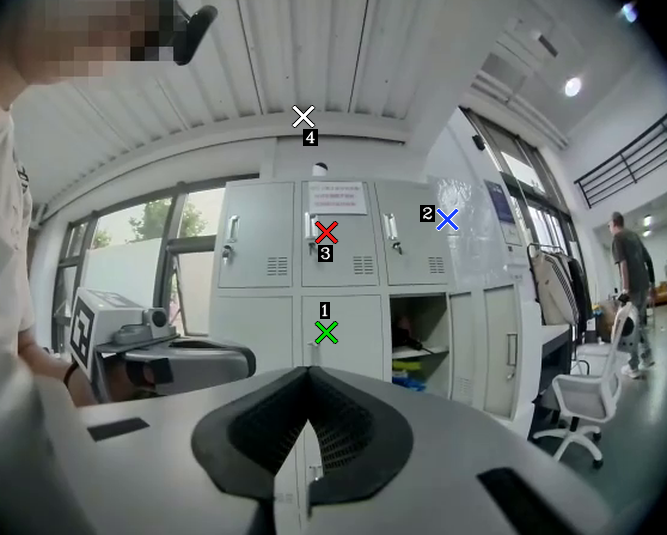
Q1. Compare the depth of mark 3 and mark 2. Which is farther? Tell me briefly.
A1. That would be mark 2.

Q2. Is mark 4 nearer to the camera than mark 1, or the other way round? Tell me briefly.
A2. I'd say mark 1.

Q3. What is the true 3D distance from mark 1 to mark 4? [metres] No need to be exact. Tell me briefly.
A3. Approximately 1.66 m.

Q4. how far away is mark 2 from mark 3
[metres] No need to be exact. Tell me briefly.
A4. About 0.57 m.

